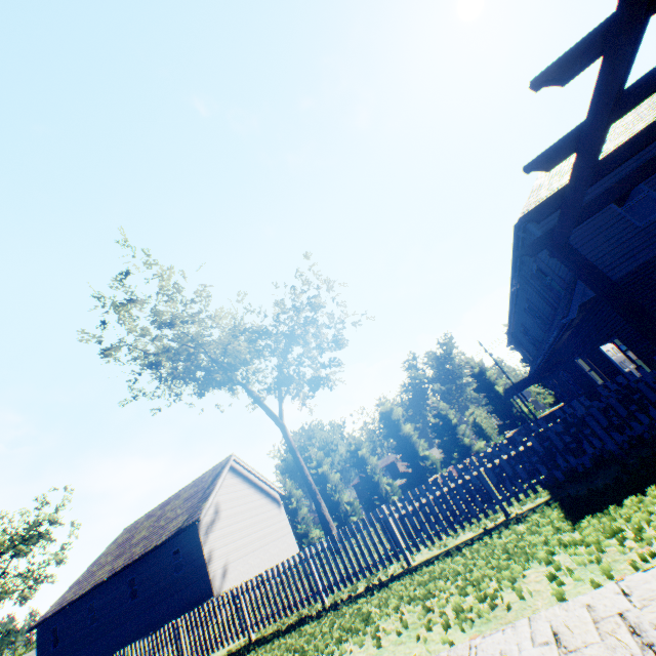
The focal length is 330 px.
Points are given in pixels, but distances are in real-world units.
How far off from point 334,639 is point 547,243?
24.3ft

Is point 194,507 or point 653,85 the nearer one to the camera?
point 653,85

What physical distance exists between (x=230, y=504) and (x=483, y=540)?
25188 mm

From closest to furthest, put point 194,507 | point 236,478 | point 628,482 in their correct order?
point 628,482
point 194,507
point 236,478

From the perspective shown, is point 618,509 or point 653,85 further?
point 618,509

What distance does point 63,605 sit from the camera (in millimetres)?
27203

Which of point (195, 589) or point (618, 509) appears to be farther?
point (195, 589)

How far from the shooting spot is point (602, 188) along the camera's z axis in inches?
433

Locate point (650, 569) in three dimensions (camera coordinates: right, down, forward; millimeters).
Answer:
(2931, 2195, 2982)

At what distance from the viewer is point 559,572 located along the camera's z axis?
3.94 metres

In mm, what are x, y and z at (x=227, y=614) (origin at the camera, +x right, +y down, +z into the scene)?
(-3020, 8571, 9812)

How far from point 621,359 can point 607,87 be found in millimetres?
13323

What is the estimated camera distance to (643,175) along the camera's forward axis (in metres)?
3.70

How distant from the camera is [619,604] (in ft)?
9.10

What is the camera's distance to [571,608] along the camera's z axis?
306 centimetres

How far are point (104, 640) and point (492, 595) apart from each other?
1345 inches

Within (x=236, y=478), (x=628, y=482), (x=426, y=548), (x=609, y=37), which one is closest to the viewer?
(x=609, y=37)

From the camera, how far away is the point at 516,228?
457 inches

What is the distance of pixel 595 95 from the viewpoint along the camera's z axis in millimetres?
2158

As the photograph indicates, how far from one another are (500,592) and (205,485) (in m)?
28.5

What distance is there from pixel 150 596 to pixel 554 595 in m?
30.2

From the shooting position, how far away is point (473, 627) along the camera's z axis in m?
3.80

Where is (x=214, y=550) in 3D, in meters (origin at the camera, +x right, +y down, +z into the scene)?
(-8.02, 15.78, 23.22)
